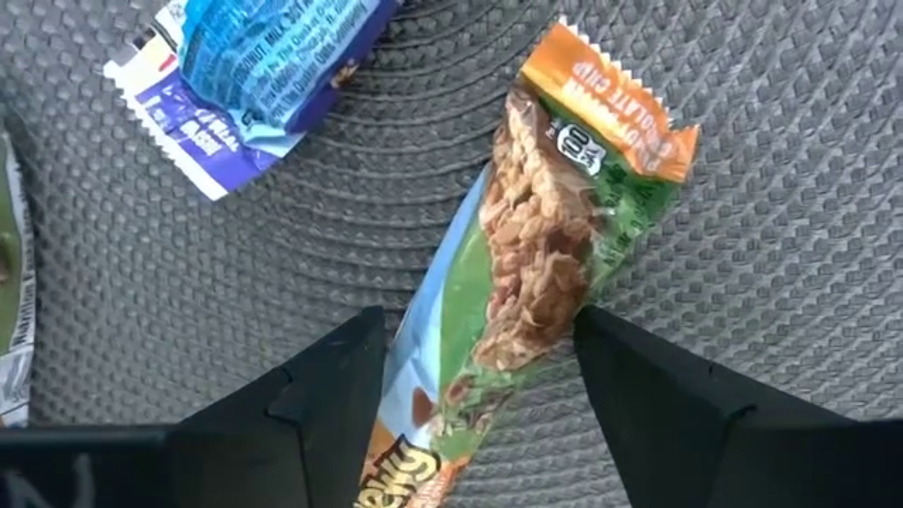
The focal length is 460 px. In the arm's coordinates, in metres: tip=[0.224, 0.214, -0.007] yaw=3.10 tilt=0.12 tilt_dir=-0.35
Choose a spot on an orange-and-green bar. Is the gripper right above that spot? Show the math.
Orange-and-green bar: at (529, 261)
Going straight down, the gripper lands at: (494, 332)
Gap right in the picture ≈ 0.007 m
Gap up in the picture ≈ 0.022 m
Picture right, in the arm's axes = (cos(yaw), sin(yaw)) = (cos(3.10), sin(3.10)) = (-0.999, 0.042)
Picture up, in the arm's axes = (-sin(yaw), cos(yaw)) = (-0.042, -0.999)
Move = gap right × picture right + gap up × picture up = 0.007 × (-0.999, 0.042) + 0.022 × (-0.042, -0.999) = (-0.008, -0.022) m
Goal = tip + move = (0.224, 0.214) + (-0.008, -0.022) = (0.216, 0.192) m
Length of the move = √((-0.008)² + (-0.022)²) = 0.023 m
Lined up (within 0.02 m)? 0.023 ≥ 0.02, so no
